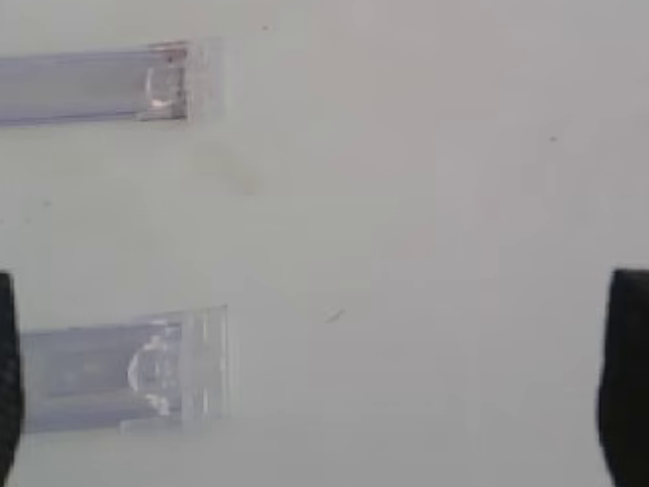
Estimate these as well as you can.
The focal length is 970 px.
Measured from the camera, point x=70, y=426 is 33 cm away.
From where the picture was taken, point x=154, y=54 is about 41 cm away.
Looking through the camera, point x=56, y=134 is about 39 cm away.
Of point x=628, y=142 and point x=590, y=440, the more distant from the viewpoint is point x=628, y=142.
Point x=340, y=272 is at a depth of 36 cm.
